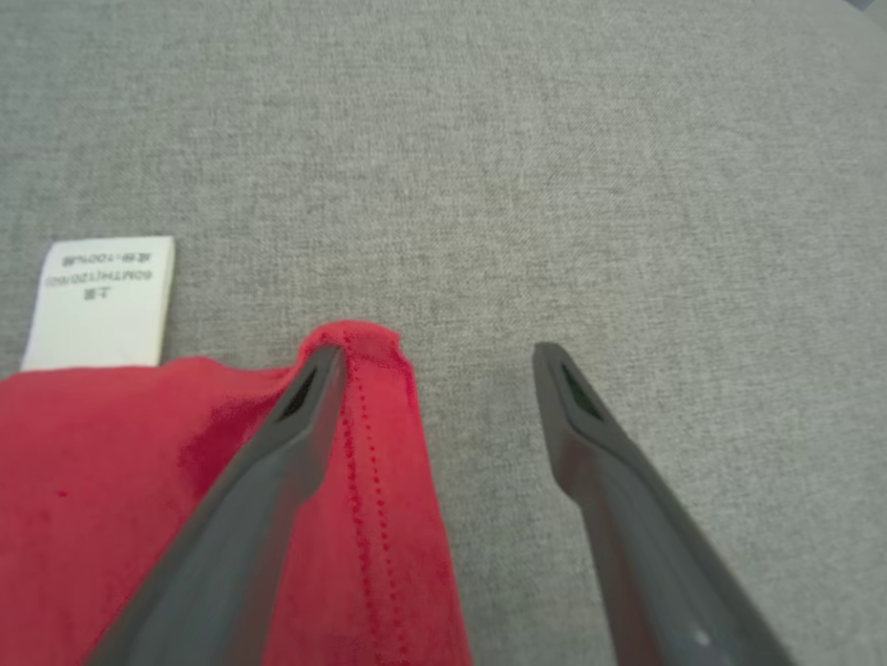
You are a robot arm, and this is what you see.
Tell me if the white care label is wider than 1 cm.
yes
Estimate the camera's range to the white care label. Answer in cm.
10.0
